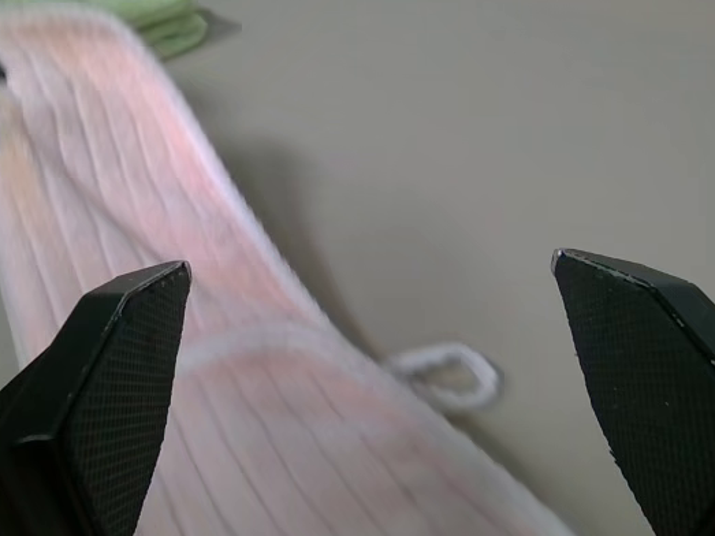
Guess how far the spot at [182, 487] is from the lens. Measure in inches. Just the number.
7.2

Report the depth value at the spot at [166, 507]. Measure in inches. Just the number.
7.1

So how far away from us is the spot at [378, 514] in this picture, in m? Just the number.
0.170

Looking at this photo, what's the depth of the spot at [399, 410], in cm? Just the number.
19.0

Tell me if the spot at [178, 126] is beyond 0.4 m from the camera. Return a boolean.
False

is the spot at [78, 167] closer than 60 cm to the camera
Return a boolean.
True

